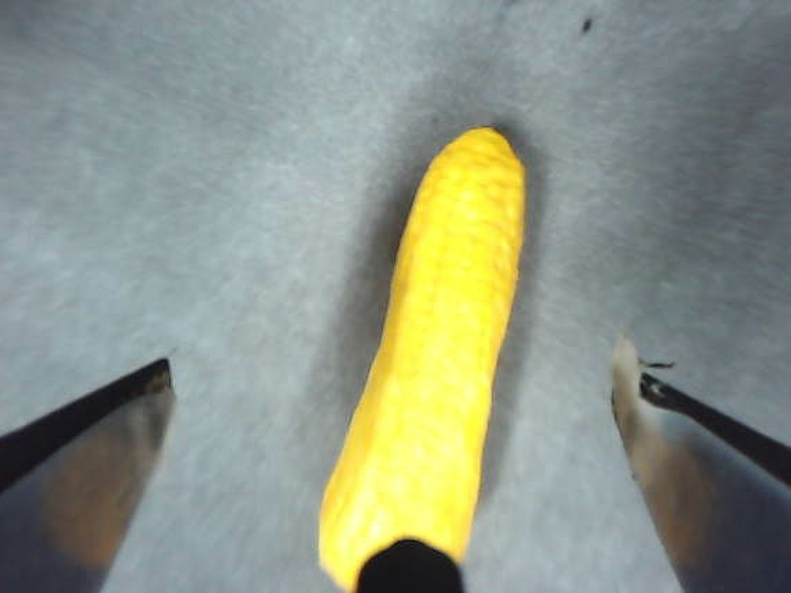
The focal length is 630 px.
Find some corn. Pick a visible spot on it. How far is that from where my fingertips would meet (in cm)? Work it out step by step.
Where the fingertips would meet: pixel (399, 376), depth ≈ 13.4 cm
Corn: pixel (445, 368), depth ≈ 16.6 cm
Forward = object depth - fingertip depth = 16.6 - 13.4 = 3.2 cm
Right of the fingertips ≈ 1.2 cm
Down from the fingertips ≈ 0.4 cm
Total distance = √(forward² + right² + down²) = √(3.2² + 1.2² + 0.4²) = 3.4 cm
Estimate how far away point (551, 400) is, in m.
0.202
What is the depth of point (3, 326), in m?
0.212
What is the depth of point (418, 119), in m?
0.206
